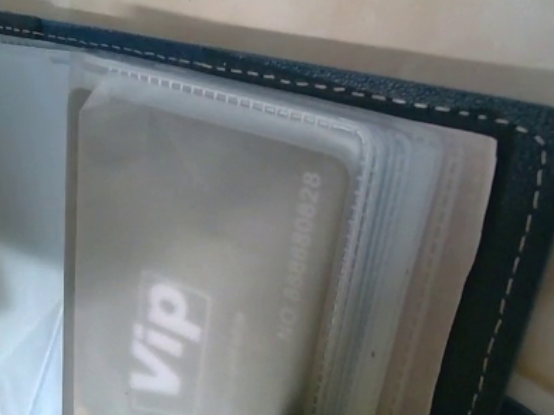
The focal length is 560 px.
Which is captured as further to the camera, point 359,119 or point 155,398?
point 155,398

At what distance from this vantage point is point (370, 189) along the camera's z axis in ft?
0.245

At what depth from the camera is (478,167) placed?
70 mm

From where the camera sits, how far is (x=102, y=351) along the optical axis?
0.109 m

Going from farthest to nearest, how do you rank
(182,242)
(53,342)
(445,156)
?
1. (53,342)
2. (182,242)
3. (445,156)

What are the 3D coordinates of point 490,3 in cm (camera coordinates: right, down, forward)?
(2.8, -2.6, 7.3)

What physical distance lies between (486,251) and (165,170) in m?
0.051

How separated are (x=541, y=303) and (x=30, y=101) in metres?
0.097

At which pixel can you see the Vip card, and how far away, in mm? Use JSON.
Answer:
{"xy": [203, 299], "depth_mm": 92}

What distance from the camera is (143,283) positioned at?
9.9 cm

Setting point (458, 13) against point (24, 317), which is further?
point (24, 317)

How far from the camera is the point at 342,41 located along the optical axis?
0.278ft

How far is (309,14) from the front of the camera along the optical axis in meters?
0.087

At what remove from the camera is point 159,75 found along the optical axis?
0.090 meters

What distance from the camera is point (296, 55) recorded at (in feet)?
0.292

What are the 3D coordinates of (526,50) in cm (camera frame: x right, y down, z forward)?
(3.2, -2.0, 7.1)
